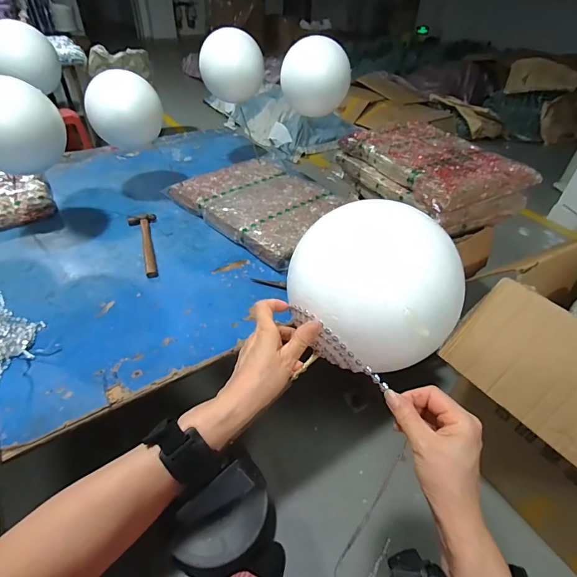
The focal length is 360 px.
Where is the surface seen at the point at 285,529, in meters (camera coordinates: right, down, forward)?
(-0.011, 0.781, 1.181)

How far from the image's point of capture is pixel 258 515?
1.004m

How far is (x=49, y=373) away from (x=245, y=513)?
66.4 cm

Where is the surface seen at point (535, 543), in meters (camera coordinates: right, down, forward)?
(0.723, 0.749, 1.069)

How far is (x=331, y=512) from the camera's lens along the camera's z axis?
46.44 inches

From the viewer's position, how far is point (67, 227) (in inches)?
40.59

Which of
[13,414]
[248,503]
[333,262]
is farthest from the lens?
[248,503]

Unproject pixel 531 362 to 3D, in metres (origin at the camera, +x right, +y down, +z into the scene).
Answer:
(0.551, 0.169, 0.828)

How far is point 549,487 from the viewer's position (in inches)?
40.20

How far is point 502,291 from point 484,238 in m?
0.376

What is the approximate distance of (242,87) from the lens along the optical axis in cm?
116.1

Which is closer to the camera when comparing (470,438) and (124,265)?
(470,438)

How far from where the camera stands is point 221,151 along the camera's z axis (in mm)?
1521

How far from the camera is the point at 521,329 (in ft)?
2.805

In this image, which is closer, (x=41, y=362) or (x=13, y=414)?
(x=13, y=414)

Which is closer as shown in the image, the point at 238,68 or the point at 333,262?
the point at 333,262

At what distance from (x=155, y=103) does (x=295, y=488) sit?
1.303 metres

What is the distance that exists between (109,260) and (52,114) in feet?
1.141

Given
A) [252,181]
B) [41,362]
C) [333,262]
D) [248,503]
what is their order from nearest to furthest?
[333,262] < [41,362] < [248,503] < [252,181]

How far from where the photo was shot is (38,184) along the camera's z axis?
111.7 cm

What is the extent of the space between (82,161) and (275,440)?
1.291 meters

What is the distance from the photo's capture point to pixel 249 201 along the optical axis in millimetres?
1061

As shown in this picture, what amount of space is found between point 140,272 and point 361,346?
69.7 centimetres
